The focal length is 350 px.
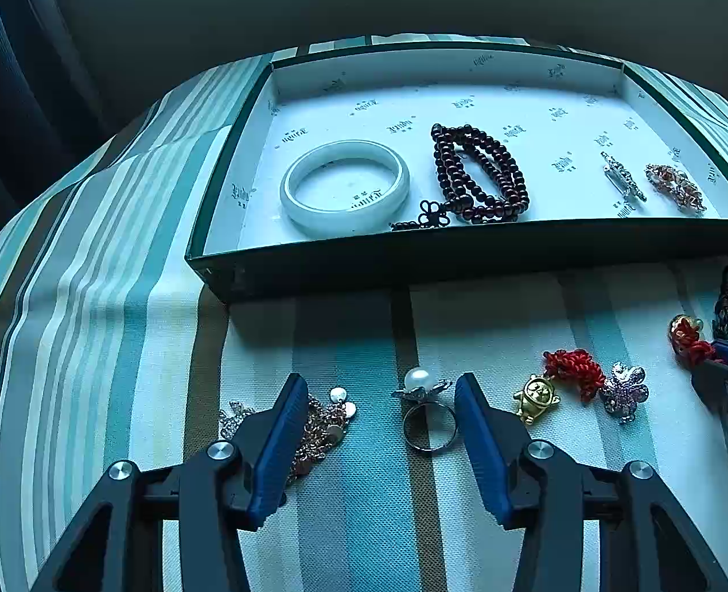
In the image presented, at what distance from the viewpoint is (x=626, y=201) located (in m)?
0.16

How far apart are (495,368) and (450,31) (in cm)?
70.5

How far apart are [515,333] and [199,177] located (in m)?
0.22

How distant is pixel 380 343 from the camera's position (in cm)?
13.9

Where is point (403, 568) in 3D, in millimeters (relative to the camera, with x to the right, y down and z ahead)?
(12, 93, 93)

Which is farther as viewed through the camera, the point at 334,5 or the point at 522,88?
the point at 334,5

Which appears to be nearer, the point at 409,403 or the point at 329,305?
the point at 409,403

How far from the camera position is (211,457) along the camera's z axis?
6.9cm

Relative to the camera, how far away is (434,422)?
0.393ft

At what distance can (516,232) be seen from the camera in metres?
0.12

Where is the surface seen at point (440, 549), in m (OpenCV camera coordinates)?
(0.025, 0.087, 0.095)

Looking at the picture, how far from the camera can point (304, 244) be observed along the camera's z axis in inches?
4.83

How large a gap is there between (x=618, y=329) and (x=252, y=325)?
16.4 centimetres

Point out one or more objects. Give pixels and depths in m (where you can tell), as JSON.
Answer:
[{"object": "rose-gold chain", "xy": [324, 423]}, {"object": "white bangle", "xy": [346, 185]}, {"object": "green box", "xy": [440, 263], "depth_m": 0.137}, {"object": "pearl ring", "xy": [428, 418]}]

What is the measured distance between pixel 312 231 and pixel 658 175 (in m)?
0.23

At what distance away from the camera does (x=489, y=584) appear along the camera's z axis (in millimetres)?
85

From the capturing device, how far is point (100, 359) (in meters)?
0.15

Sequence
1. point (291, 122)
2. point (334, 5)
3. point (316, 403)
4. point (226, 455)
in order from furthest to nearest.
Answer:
point (334, 5), point (291, 122), point (316, 403), point (226, 455)
